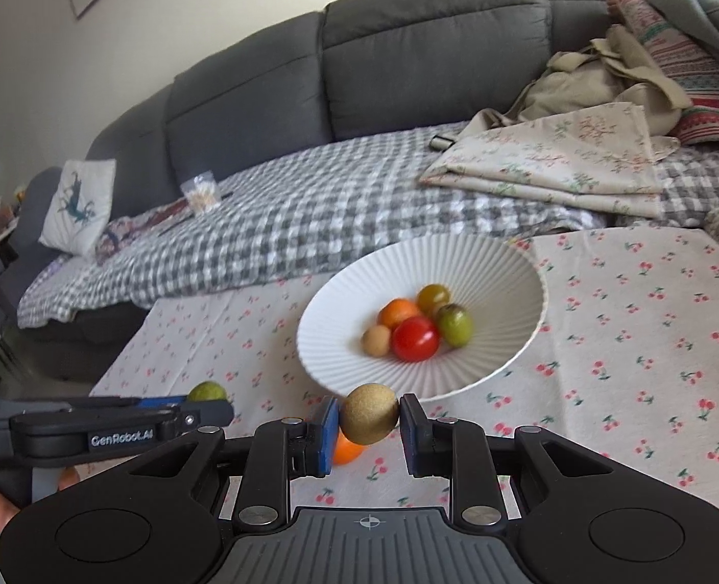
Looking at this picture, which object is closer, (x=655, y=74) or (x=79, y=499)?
(x=79, y=499)

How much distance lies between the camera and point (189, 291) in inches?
22.64

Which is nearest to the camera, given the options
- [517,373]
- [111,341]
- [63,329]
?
[517,373]

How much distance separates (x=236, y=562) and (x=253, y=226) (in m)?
0.547

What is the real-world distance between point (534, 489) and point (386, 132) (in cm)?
90.1

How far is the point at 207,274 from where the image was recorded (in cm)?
55.5

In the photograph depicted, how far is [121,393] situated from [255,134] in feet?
2.599

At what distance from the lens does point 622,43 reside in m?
0.459

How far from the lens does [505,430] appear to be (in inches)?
9.27

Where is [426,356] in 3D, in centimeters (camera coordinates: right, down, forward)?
(5.3, 5.1, 29.8)

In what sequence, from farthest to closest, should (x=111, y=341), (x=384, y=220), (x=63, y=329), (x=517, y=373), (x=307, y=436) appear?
(x=63, y=329) → (x=111, y=341) → (x=384, y=220) → (x=517, y=373) → (x=307, y=436)

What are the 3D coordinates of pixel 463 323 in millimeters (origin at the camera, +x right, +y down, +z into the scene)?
(81, 24, 289)

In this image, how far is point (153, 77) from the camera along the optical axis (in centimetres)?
118.0

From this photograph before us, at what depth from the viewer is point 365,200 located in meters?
0.507

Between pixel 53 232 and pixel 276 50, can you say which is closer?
pixel 276 50

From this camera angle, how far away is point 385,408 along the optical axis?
126mm

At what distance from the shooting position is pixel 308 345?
32.4 cm

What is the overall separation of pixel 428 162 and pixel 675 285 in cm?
40.6

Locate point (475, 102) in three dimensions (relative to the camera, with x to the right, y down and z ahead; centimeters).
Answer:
(24.9, -42.1, 74.1)

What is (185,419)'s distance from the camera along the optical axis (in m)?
0.183

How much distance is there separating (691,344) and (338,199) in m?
0.454

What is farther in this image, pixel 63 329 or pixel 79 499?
pixel 63 329

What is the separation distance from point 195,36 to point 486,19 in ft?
3.340
